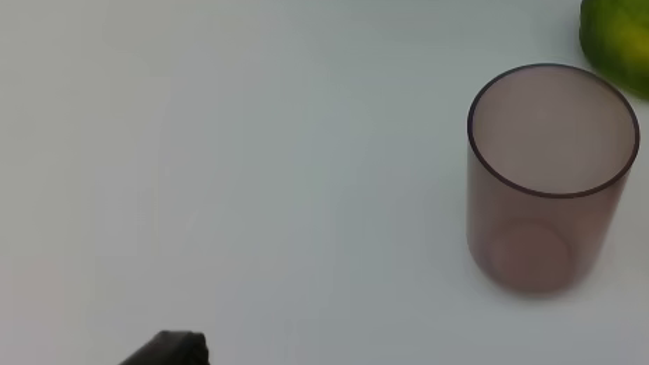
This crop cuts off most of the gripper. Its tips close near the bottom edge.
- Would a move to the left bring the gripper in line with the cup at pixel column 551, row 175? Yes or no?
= no
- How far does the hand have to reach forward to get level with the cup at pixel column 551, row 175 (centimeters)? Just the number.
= 22.6
